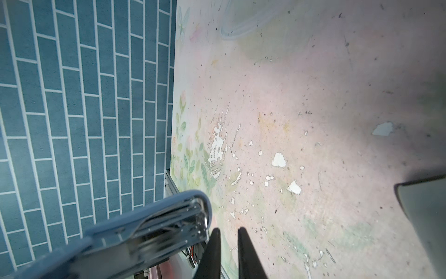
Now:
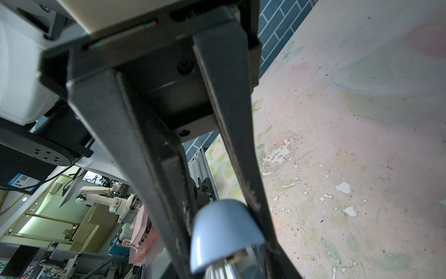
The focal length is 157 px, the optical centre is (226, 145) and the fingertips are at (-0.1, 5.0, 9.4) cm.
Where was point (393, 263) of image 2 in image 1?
[356, 239]
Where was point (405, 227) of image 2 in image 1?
[352, 186]
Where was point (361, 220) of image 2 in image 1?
[308, 195]
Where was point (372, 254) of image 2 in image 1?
[333, 235]
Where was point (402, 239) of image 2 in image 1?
[354, 203]
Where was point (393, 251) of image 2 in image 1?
[351, 223]
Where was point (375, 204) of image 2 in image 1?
[313, 168]
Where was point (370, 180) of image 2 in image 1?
[297, 138]
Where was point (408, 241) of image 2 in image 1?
[360, 203]
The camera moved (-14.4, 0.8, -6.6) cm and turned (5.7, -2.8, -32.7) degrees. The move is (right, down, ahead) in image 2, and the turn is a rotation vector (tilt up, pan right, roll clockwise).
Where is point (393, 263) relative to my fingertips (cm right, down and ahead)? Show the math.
Same point in image 1: (356, 239)
Lens distortion: small
With the camera's turn undone = (356, 239) rotated by (-5.7, 2.8, 32.7) degrees = (295, 332)
Parallax in x = 295 - 393 = -98 px
Pixels from centre = 295 - 226 = 69 px
Depth = (focal length × move right - pixels from centre × move ahead) / parallax = (157 × (-14.4) - 69 × (-6.6)) / (-98) = (-2260.8 - (-455.4)) / (-98) = -1805.4 / (-98) = 18.4 cm
Right of the camera ≈ 19.6 cm
Down from the camera ≈ 13.0 cm
Offset = (right, down, depth) - fingertips = (19.6, 13.0, 18.4) - (-0.1, 5.0, 9.4) = (19.7, 8.0, 9.0) cm
Is that point where the fingertips would close? no
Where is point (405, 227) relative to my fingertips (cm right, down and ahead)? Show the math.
Same point in image 1: (352, 186)
Lens distortion: small
With the camera's turn undone = (352, 186) rotated by (-5.7, 2.8, 32.7) degrees = (321, 275)
Parallax in x = 321 - 405 = -84 px
Pixels from centre = 321 - 226 = 95 px
Depth = (focal length × move right - pixels from centre × move ahead) / parallax = (157 × (-14.4) - 95 × (-6.6)) / (-84) = (-2260.8 - (-627)) / (-84) = -1633.8 / (-84) = 19.4 cm
Right of the camera ≈ 22.2 cm
Down from the camera ≈ 9.5 cm
Offset = (right, down, depth) - fingertips = (22.2, 9.5, 19.4) - (-0.1, 5.0, 9.4) = (22.3, 4.5, 10.0) cm
Is that point where the fingertips would close? no
